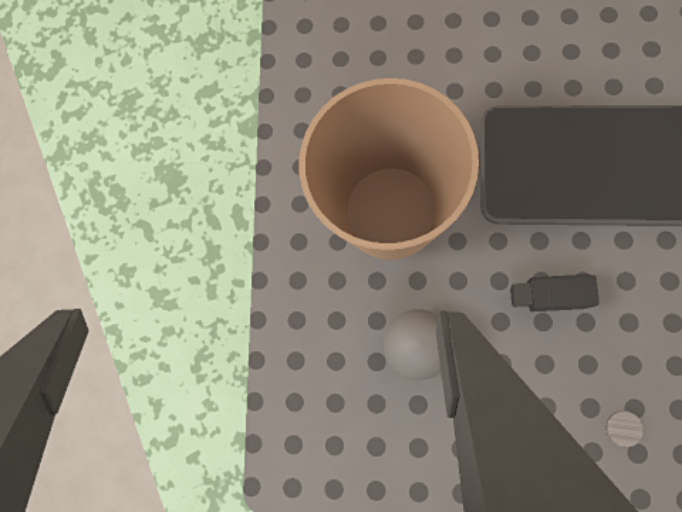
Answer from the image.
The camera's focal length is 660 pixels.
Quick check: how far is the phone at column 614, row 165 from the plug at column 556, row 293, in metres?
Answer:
0.087 m
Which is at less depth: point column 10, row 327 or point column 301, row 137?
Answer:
point column 301, row 137
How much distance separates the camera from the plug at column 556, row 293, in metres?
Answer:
0.378 m
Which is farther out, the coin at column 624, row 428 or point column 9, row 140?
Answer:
point column 9, row 140
